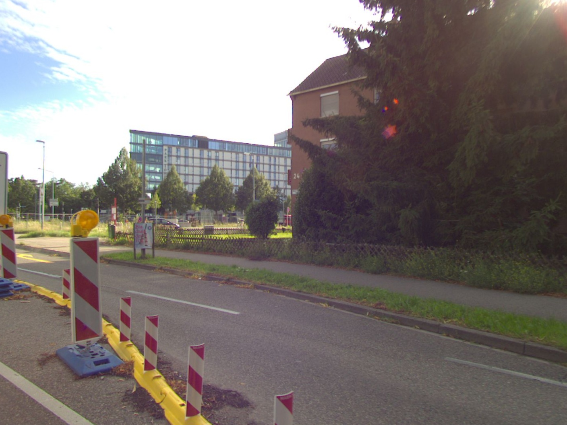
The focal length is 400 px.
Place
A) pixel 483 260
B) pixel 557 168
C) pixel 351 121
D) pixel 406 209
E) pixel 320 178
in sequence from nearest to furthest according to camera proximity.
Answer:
pixel 483 260
pixel 406 209
pixel 557 168
pixel 351 121
pixel 320 178

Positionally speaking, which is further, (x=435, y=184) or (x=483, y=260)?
(x=435, y=184)

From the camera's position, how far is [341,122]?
1588 centimetres

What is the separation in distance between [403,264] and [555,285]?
10.2 ft

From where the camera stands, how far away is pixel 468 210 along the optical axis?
12.1 m

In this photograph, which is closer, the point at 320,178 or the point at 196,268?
the point at 196,268

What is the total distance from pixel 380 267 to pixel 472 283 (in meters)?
2.23

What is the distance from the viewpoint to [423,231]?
38.2 feet

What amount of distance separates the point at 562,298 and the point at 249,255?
874 centimetres

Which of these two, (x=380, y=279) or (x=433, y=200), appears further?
(x=433, y=200)

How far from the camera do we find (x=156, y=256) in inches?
588

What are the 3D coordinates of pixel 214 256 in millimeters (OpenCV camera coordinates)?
(-2605, 1598, 14842)

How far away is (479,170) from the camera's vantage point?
11.1 m

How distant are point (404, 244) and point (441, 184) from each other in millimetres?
1960

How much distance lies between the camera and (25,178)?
7.98 meters

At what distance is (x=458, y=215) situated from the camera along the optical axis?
12088 millimetres

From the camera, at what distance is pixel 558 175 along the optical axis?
1210 centimetres

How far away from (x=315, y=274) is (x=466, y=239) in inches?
153

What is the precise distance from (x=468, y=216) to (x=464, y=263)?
3.10m

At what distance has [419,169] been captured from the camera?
1278 cm

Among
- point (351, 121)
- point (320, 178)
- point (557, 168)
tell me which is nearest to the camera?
point (557, 168)

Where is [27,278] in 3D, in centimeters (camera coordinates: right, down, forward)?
(-639, 161, 942)

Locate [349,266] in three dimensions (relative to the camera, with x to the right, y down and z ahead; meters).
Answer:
(1.77, 1.44, 11.29)
